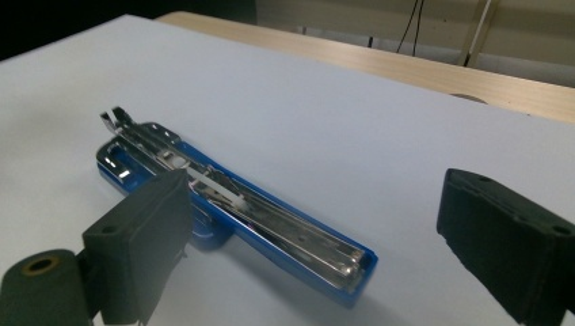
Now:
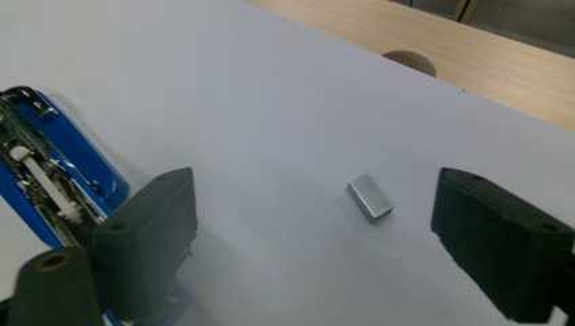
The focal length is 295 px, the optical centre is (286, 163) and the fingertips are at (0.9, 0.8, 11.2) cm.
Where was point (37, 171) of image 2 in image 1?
[198, 176]
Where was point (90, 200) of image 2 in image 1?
[255, 193]
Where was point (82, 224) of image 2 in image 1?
[255, 211]
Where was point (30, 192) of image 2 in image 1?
[199, 190]
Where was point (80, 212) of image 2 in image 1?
[250, 203]
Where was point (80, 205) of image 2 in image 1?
[247, 198]
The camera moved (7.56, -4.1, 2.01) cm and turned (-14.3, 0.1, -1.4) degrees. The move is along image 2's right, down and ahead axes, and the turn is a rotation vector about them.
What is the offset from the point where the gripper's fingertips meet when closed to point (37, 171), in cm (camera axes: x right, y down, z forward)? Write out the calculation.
In image 1: (198, 176)
Lens distortion: small
With the camera's turn undone = (198, 176) rotated by (14.3, -0.1, 1.4) degrees = (196, 99)
Parallax in x = 196 - 37 = 159 px
Pixels from centre = 196 - 286 = -90 px
Depth = (focal length × move right - pixels from centre × move ahead) / parallax = (295 × 7.56 - (-90) × 2.01) / 159 = (2230.2 - (-180.9)) / 159 = 2411.1 / 159 = 15.2 cm
Right of the camera ≈ -13.0 cm
Down from the camera ≈ 0.4 cm
From the fingertips = (right, down, depth) - fingertips = (-13.0, 0.4, 15.2) - (0.9, 0.8, 11.2) = (-13.9, -0.4, 4.0) cm
Between the fingers? no
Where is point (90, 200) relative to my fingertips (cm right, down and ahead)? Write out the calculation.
In image 1: (255, 193)
Lens distortion: small
With the camera's turn undone = (255, 193) rotated by (14.3, -0.1, 1.4) degrees = (254, 118)
Parallax in x = 254 - 90 = 164 px
Pixels from centre = 254 - 286 = -32 px
Depth = (focal length × move right - pixels from centre × move ahead) / parallax = (295 × 7.56 - (-32) × 2.01) / 164 = (2230.2 - (-64.32)) / 164 = 2294.52 / 164 = 14.0 cm
Right of the camera = (x - centre x) × depth / focal length = (90 - 286) × 14.0 / 295 = -9.3 cm
Down from the camera = (y - centre y) × depth / focal length = (200 - 163) × 14.0 / 295 = 1.8 cm
From the fingertips = (right, down, depth) - fingertips = (-9.3, 1.8, 14.0) - (0.9, 0.8, 11.2) = (-10.2, 1.0, 2.8) cm
Between the fingers? no
